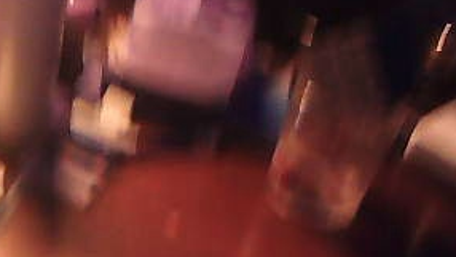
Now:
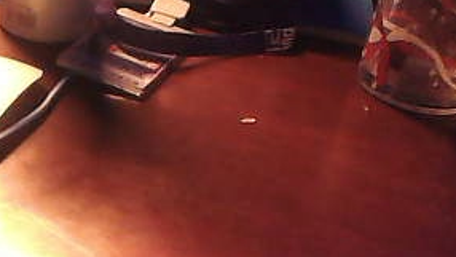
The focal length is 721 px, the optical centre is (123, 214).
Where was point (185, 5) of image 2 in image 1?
[131, 102]
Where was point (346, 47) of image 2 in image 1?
[266, 143]
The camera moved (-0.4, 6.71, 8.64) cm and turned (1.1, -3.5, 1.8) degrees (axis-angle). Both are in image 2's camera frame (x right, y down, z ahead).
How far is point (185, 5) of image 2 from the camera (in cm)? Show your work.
In image 1: (131, 102)
Lens distortion: small
With the camera's turn undone = (131, 102) rotated by (-1.1, 3.5, -1.8) degrees = (172, 115)
Shift in y = 115 - 5 = 110 px
Pixels from centre = 115 - 214 = -99 px
Depth = (focal length · move down - pixels from centre · move ahead) / shift = (721 · 6.71 - (-99) · 8.64) / 110 = (4837.91 - (-855.36)) / 110 = 5693.27 / 110 = 51.8 cm
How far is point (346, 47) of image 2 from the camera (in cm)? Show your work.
In image 1: (266, 143)
Lens distortion: small
With the camera's turn undone = (266, 143) rotated by (-1.1, 3.5, -1.8) degrees = (310, 151)
Shift in y = 151 - 47 = 104 px
Pixels from centre = 151 - 214 = -63 px
Depth = (focal length · move down - pixels from centre · move ahead) / shift = (721 · 6.71 - (-63) · 8.64) / 104 = (4837.91 - (-544.32)) / 104 = 5382.23 / 104 = 51.8 cm
